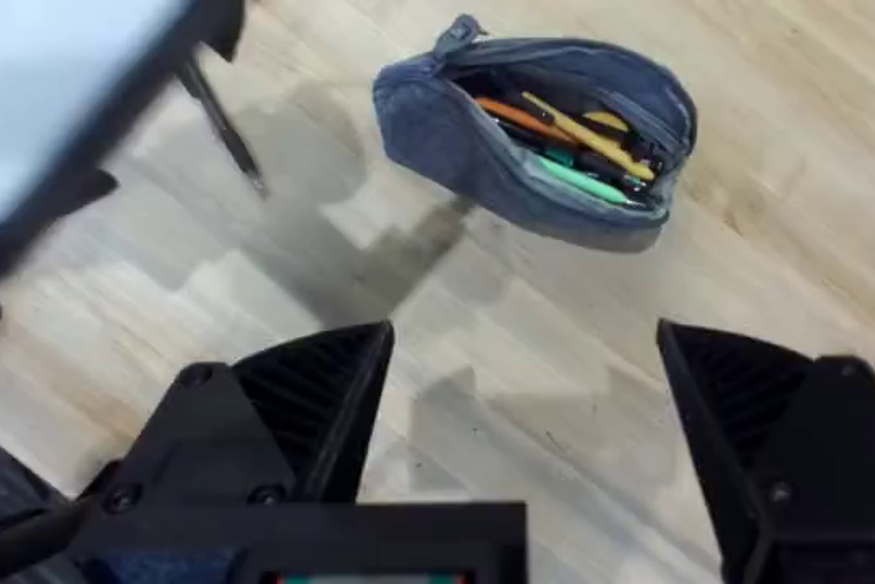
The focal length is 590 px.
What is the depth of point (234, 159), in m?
0.45
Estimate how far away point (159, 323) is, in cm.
42.9
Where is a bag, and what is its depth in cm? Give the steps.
Location: (448, 140)
Endpoints: (375, 88), (683, 165)
Apparent size = √((683 - 375)² + (165 - 88)²) = 317 px
Actual size ≈ 23.0 cm
Depth = focal length · actual size / apparent size = 590 · 23.0 / 317 = 42.8 cm
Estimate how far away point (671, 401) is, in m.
0.45
